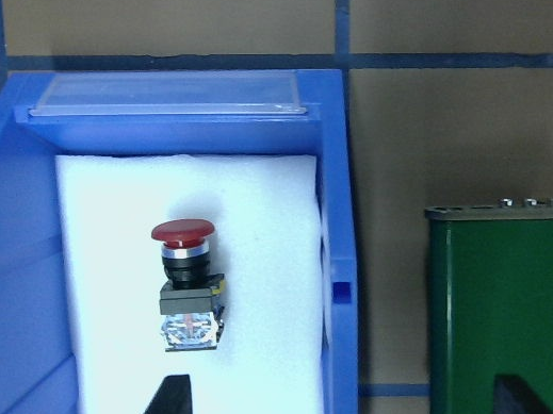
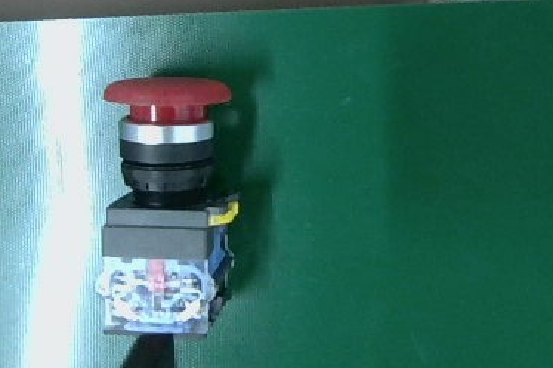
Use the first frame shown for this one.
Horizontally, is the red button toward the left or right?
left
